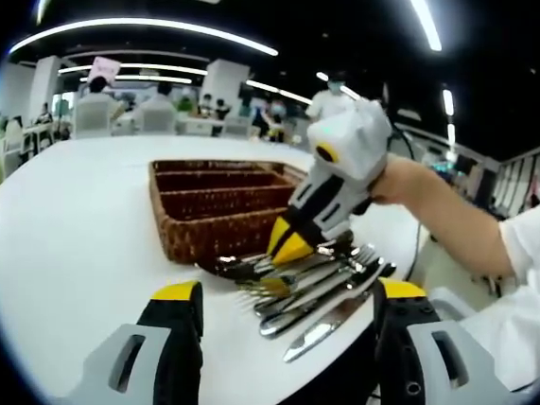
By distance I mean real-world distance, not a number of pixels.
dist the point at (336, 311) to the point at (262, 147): 996 mm.
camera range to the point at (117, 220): 226 mm.
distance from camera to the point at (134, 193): 309 mm.
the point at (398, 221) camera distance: 432 mm.
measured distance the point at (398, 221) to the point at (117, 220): 583 mm.
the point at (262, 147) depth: 1071 mm.
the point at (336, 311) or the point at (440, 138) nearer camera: The point at (336, 311).
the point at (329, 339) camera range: 140 mm.
